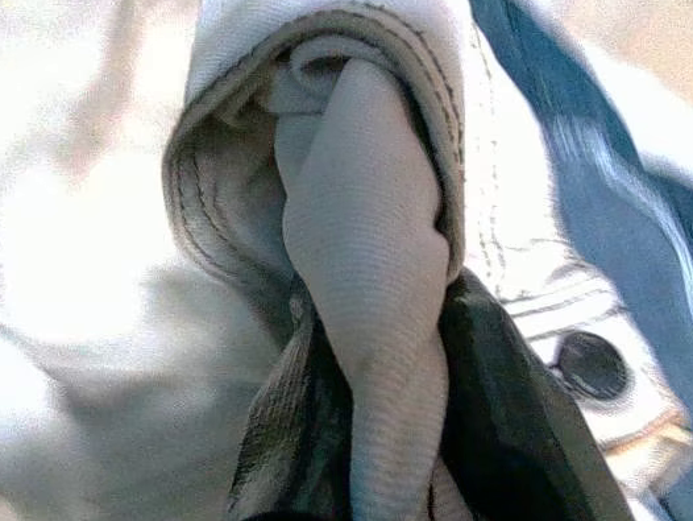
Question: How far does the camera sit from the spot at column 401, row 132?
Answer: 6.6 cm

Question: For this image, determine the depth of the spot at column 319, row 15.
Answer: 6.9 cm

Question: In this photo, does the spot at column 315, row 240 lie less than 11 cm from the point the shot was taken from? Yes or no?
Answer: yes

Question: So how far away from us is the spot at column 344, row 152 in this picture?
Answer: 6.4 cm

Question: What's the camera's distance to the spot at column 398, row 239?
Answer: 6.1 cm

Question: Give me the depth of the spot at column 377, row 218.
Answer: 6.1 cm

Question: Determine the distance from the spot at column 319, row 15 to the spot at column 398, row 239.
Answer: 3.3 cm

